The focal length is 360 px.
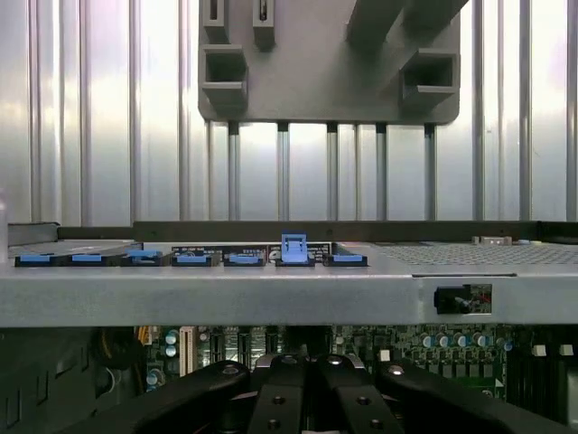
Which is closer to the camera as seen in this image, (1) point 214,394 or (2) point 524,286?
(1) point 214,394

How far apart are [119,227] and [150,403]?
22.6 centimetres

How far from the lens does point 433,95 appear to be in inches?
9.92

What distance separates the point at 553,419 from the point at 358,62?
0.313 metres

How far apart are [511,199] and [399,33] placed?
0.163 metres

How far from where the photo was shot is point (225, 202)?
0.941 feet

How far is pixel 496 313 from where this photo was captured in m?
0.119

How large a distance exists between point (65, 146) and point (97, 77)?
61 millimetres

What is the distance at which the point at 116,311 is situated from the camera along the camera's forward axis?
116mm

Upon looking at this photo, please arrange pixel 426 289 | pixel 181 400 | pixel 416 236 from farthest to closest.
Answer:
pixel 416 236
pixel 426 289
pixel 181 400

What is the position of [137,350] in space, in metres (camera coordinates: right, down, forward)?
(-0.096, 0.083, 0.226)

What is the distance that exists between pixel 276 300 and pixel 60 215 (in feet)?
0.803

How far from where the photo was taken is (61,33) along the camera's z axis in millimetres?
282

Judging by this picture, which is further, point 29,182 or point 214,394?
point 29,182

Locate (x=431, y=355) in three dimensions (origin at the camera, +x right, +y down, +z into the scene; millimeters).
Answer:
(108, 102, 268)

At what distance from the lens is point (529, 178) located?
0.954 ft

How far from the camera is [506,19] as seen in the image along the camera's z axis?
29.1 centimetres

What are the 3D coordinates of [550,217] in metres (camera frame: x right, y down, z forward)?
(0.217, -0.003, 0.290)

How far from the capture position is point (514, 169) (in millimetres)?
291

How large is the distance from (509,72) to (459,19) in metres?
0.061

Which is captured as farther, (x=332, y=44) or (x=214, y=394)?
(x=332, y=44)

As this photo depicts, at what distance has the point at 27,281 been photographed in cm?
11.5

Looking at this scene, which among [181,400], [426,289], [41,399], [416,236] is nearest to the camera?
[181,400]
